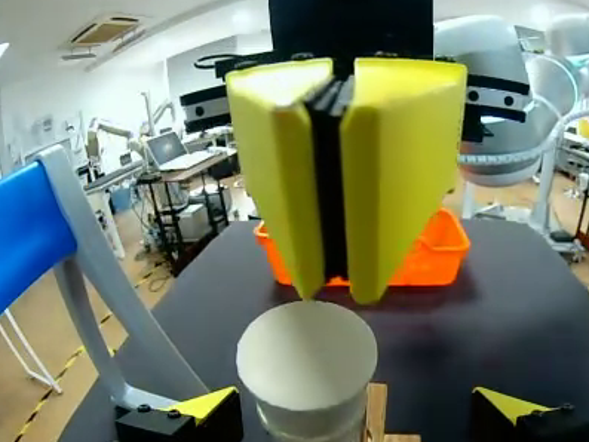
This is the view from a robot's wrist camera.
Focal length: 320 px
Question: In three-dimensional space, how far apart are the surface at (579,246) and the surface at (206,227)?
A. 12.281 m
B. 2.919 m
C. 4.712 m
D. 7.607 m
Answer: B. 2.919 m

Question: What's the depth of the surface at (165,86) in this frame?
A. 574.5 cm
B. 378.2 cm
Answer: A. 574.5 cm

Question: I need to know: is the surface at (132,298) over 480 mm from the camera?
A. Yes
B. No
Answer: B. No

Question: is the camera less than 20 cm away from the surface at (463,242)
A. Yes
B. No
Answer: B. No

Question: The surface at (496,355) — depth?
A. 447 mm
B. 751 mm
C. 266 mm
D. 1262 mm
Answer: C. 266 mm

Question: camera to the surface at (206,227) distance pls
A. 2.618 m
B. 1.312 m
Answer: A. 2.618 m

